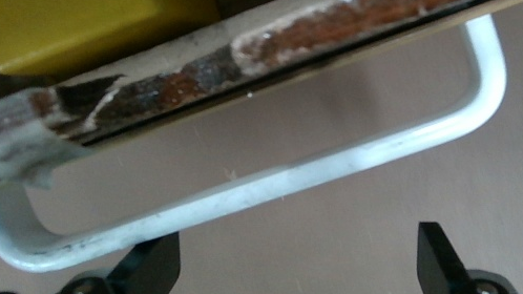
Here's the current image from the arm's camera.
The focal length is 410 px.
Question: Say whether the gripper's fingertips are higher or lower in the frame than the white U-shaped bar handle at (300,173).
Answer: lower

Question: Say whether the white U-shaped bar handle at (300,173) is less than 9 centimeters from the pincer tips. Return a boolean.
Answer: true

